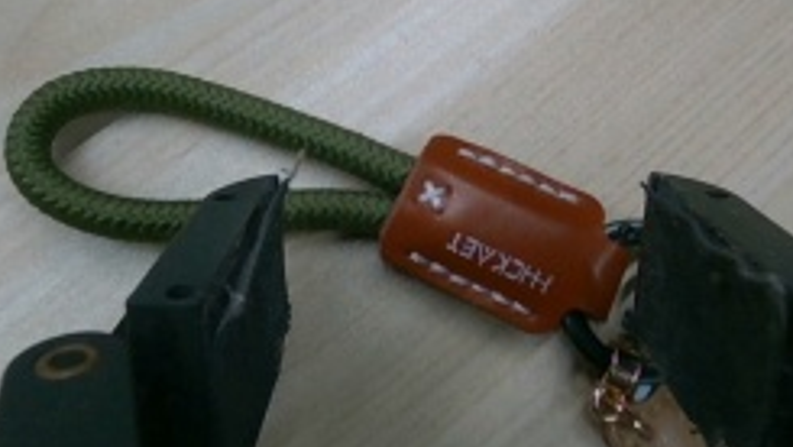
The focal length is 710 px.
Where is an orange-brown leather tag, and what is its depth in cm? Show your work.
Position in the image: (493, 231)
Edges: (402, 189), (615, 290)
Span in the image = sqrt((615 - 402)**2 + (290 - 189)**2) = 236 px
True span ~ 3.7 cm
Distance from the camera = focal length * true span / span in the image = 710 * 3.7 / 236 = 11.1 cm
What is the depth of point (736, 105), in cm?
13.1
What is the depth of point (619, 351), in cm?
11.2
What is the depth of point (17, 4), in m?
0.13
